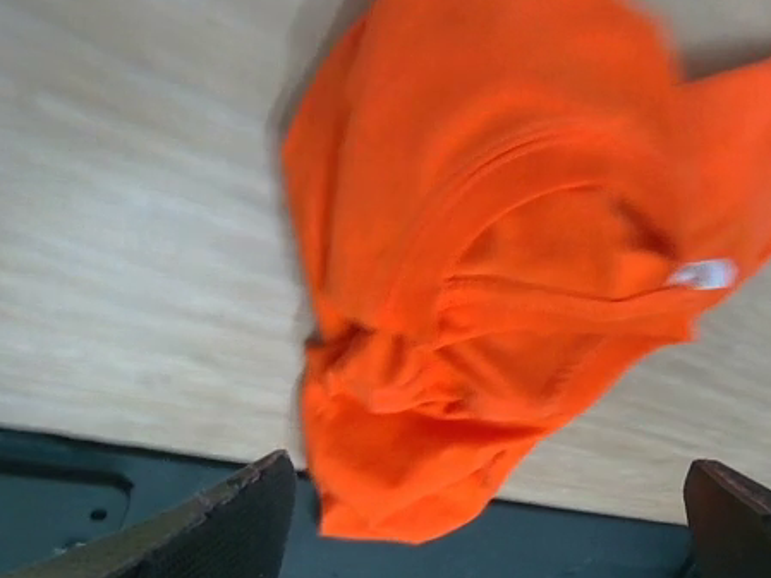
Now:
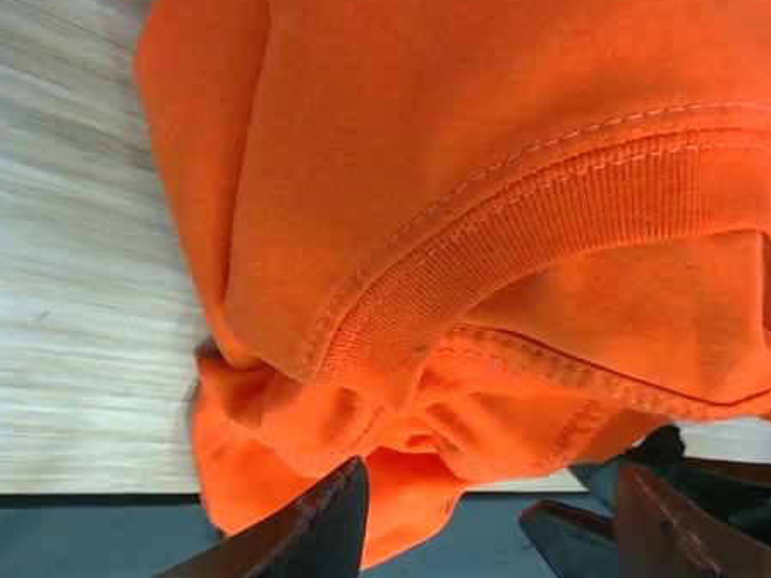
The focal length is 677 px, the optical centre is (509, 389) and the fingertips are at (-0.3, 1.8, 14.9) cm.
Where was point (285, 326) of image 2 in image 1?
[360, 289]
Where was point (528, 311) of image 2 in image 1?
[492, 257]
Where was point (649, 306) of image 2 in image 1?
[557, 240]
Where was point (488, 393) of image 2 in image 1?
[485, 340]
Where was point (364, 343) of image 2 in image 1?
[404, 295]
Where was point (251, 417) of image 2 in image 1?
[340, 368]
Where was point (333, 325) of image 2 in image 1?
[387, 283]
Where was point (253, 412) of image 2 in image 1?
[341, 364]
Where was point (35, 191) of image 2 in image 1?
[225, 231]
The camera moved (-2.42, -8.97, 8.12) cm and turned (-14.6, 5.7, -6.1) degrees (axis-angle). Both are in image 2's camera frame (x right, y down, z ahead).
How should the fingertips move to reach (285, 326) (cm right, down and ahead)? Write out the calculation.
Same point in image 1: (360, 289)
Lens distortion: small
With the camera's turn undone = (360, 289) rotated by (14.6, -5.7, 6.1) degrees = (295, 75)
Disparity in y = 75 - 326 = -251 px
Pixels from centre = 75 - 389 = -314 px
Depth = (focal length * move down - pixels from centre * move ahead) / disparity = (677 * (-8.97) - (-314) * 8.12) / (-251) = (-6072.69 - (-2549.68)) / (-251) = -3523.01 / (-251) = 14.0 cm
Right of the camera = (x - centre x) * depth / focal length = (285 - 509) * 14.0 / 677 = -4.6 cm
Down from the camera = (y - centre y) * depth / focal length = (326 - 389) * 14.0 / 677 = -1.3 cm
Offset = (right, down, depth) - fingertips = (-4.6, -1.3, 14.0) - (-0.3, 1.8, 14.9) = (-4.3, -3.1, -0.9) cm
Between the fingers? no
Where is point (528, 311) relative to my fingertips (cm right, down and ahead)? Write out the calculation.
Same point in image 1: (492, 257)
Lens distortion: small
With the camera's turn undone = (492, 257) rotated by (14.6, -5.7, 6.1) degrees = (445, 58)
Disparity in y = 58 - 311 = -253 px
Pixels from centre = 58 - 389 = -331 px
Depth = (focal length * move down - pixels from centre * move ahead) / disparity = (677 * (-8.97) - (-331) * 8.12) / (-253) = (-6072.69 - (-2687.72)) / (-253) = -3384.97 / (-253) = 13.4 cm
Right of the camera = (x - centre x) * depth / focal length = (528 - 509) * 13.4 / 677 = 0.4 cm
Down from the camera = (y - centre y) * depth / focal length = (311 - 389) * 13.4 / 677 = -1.5 cm
Offset = (right, down, depth) - fingertips = (0.4, -1.5, 13.4) - (-0.3, 1.8, 14.9) = (0.7, -3.3, -1.5) cm
Between the fingers? no
